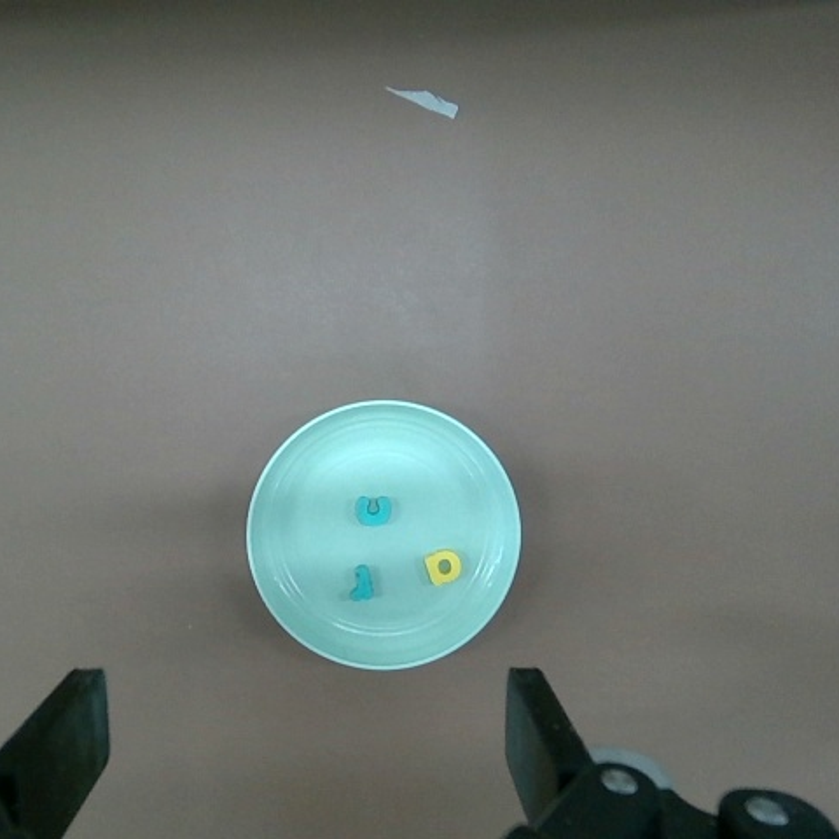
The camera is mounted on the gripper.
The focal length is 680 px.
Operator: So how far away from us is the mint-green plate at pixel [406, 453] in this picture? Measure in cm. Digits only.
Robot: 50.4
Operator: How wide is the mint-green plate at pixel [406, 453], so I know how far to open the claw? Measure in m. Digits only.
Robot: 0.196
